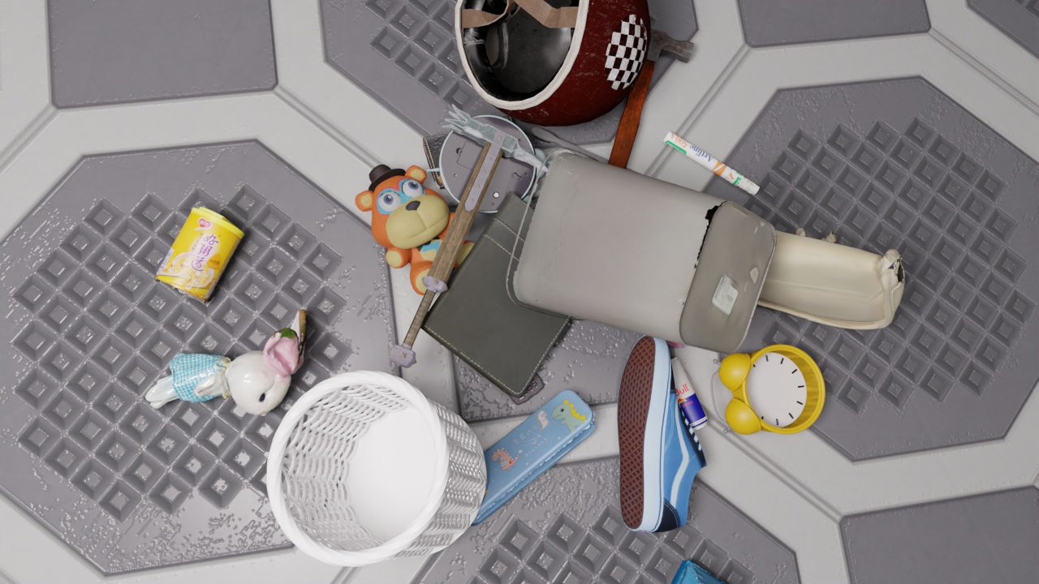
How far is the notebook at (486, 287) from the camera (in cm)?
93.5
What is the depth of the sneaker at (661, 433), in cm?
93.6
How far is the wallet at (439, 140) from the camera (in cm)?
99.4
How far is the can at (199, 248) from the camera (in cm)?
91.8
